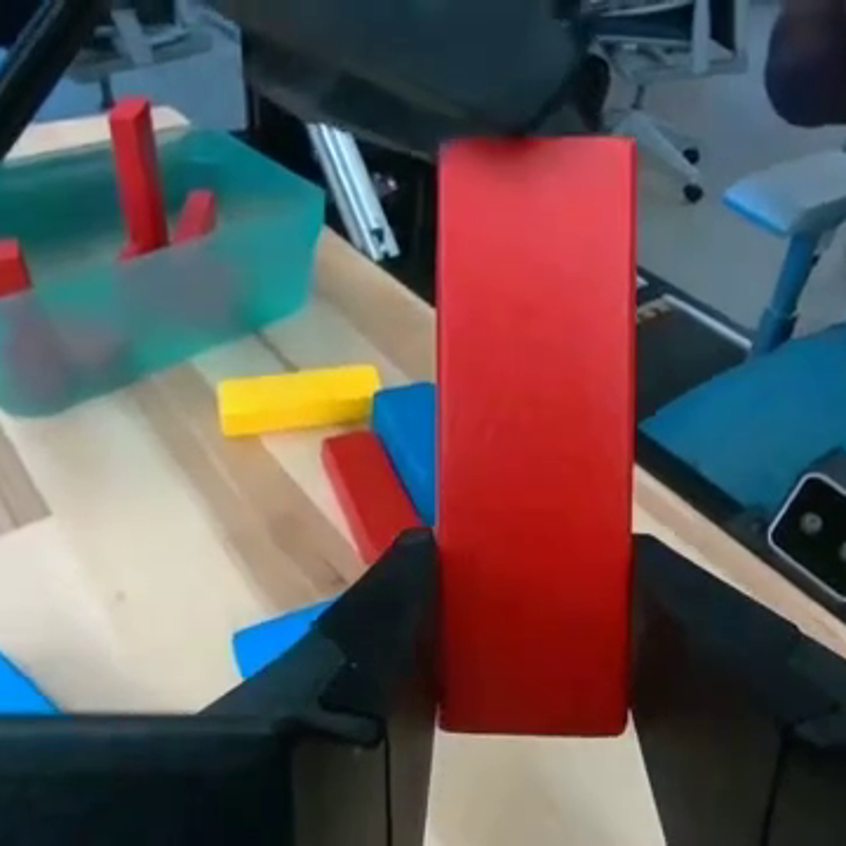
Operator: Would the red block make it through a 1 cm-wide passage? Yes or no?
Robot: No
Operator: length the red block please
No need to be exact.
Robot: 7 cm
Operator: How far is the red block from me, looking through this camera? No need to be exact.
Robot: 9 cm
